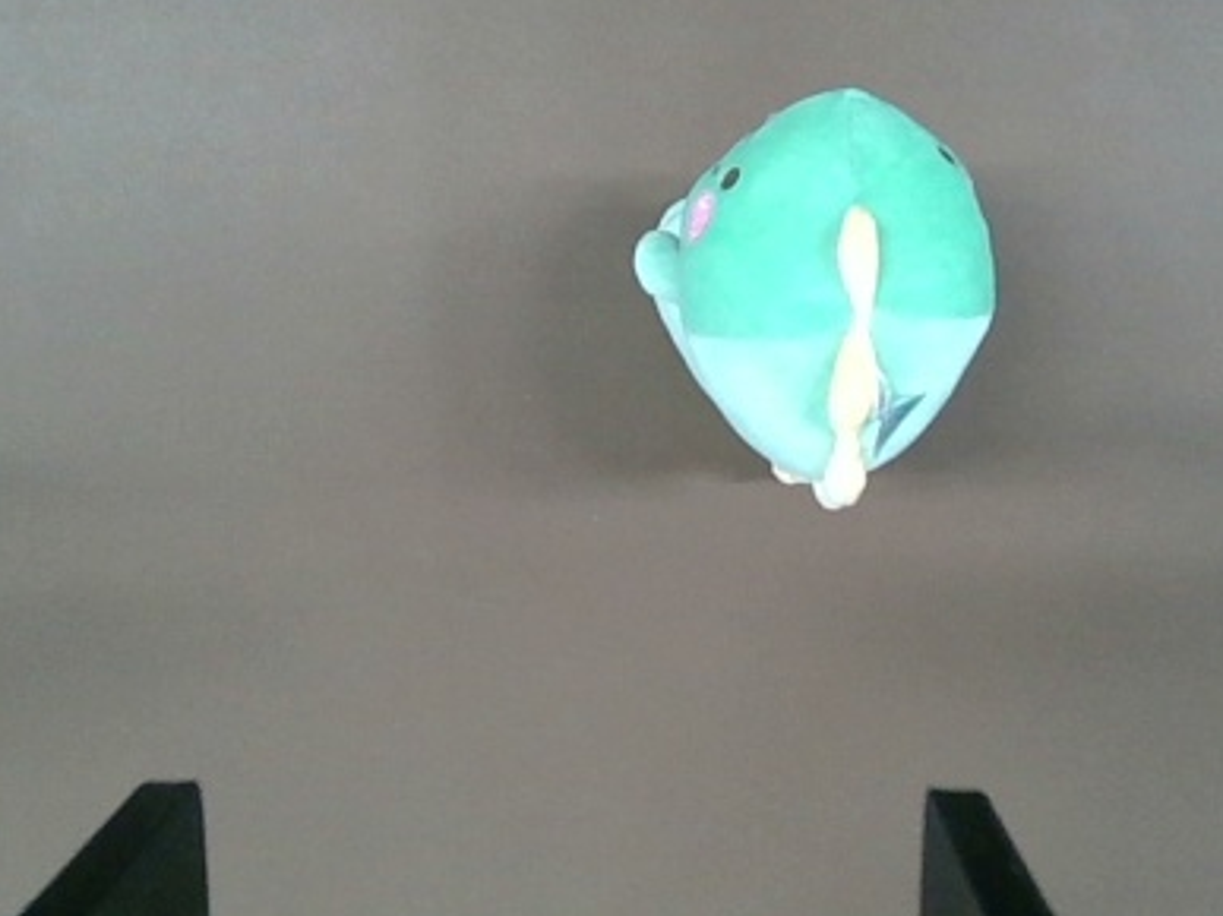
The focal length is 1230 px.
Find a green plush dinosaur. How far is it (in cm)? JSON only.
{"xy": [820, 276], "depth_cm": 36.5}
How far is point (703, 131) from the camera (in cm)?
53.6
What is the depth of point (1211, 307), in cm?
54.2
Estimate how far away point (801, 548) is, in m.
0.562
